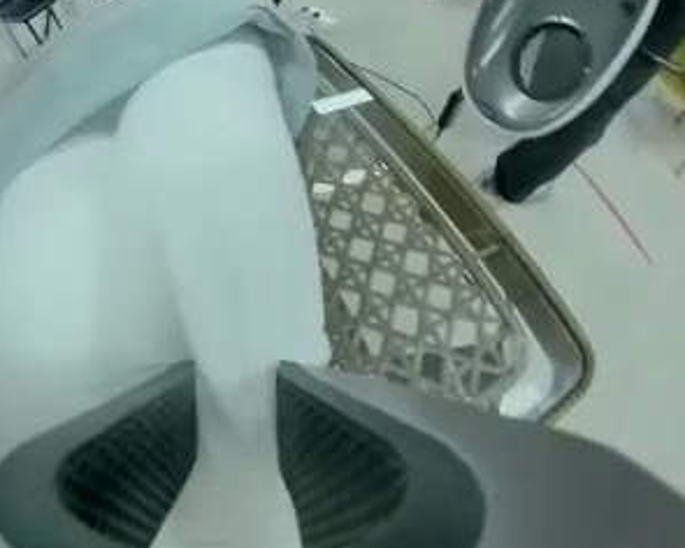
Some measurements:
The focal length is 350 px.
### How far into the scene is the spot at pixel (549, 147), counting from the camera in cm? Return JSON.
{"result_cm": 95.9}

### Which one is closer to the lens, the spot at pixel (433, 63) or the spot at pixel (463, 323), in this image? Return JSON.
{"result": "spot at pixel (463, 323)"}

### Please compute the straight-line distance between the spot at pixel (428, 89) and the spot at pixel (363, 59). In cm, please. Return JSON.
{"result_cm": 35.3}

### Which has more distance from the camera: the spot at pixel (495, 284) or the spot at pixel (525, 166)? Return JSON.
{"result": "spot at pixel (525, 166)"}

